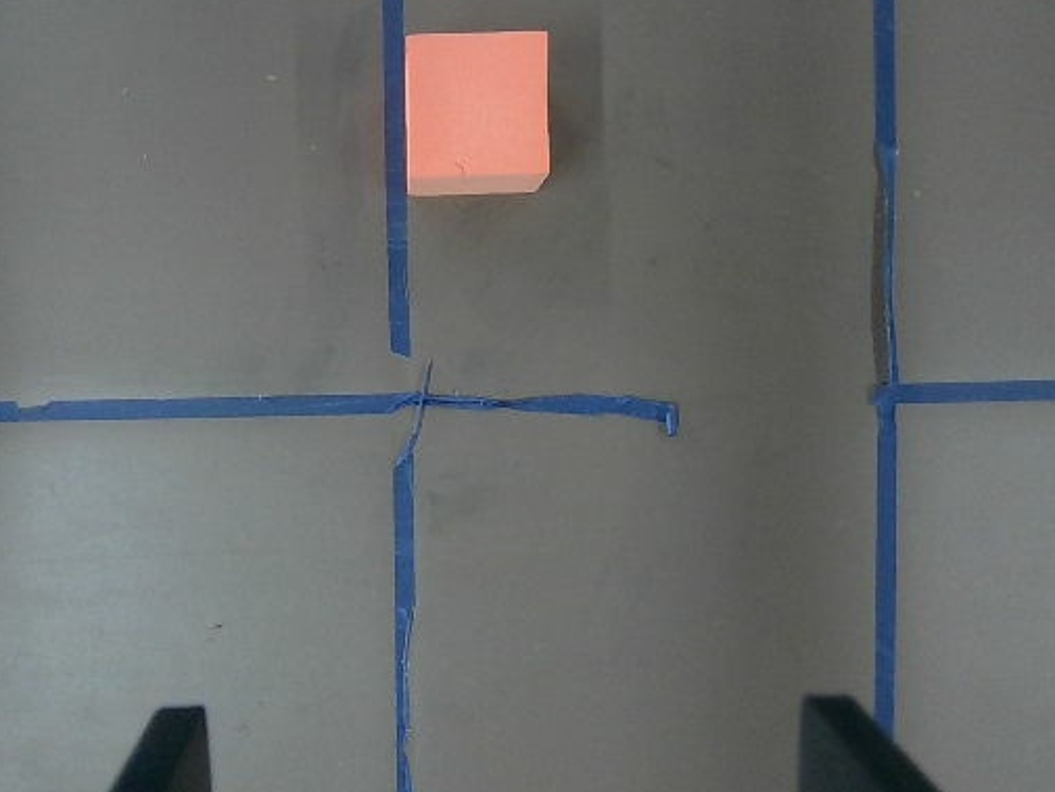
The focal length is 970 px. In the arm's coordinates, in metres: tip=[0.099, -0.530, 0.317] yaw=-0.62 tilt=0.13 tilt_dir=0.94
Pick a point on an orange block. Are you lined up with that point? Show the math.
Orange block: at (479, 109)
Where the gripper would land: (456, 506)
Offset right in the picture: about 0.012 m
Offset up in the picture: about 0.177 m
Picture right, in the arm's axes = (cos(yaw), sin(yaw)) = (cos(-0.62), sin(-0.62)) = (0.814, -0.581)
Picture up, in the arm's axes = (-sin(yaw), cos(yaw)) = (0.581, 0.814)
Move = offset right * picture right + offset up * picture up = 0.012 * (0.814, -0.581) + 0.177 * (0.581, 0.814) = (0.113, 0.137) m
Goal = tip + move = (0.099, -0.530) + (0.113, 0.137) = (0.212, -0.393) m
Length of the move = sqrt(0.113^2 + 0.137^2) = 0.178 m
Lined up (within 0.02 m)? 0.178 >= 0.02, so no
